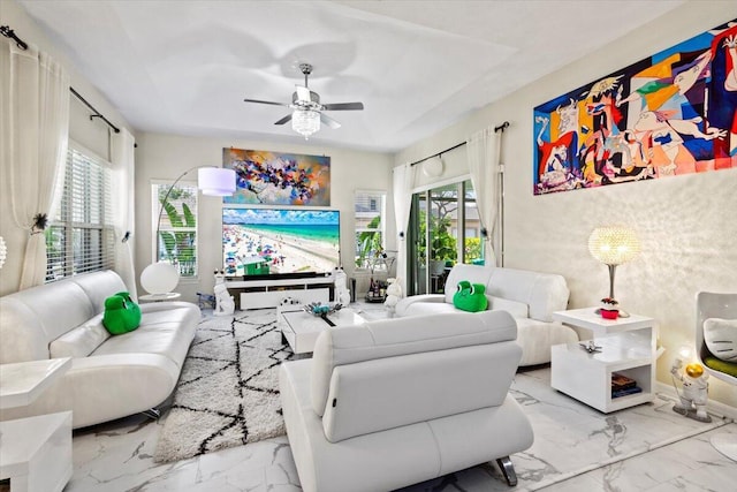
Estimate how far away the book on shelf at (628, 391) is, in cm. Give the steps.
Edge pixels: (611, 394), (641, 389)
Actual span ≈ 21.6 cm
Span in pixels = √((641 - 611)² + (394 - 389)²) = 30 px
Focal length ≈ 350 px
Depth = focal length × actual span / span in pixels = 350 × 21.6 / 30 = 252.0 cm
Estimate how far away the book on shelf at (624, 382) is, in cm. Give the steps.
Edge pixels: (611, 382), (636, 382)
Actual span ≈ 18.0 cm
Span in pixels = 636 - 611 = 25 px
Depth = focal length × actual span / span in pixels = 350 × 18.0 / 25 = 252.0 cm
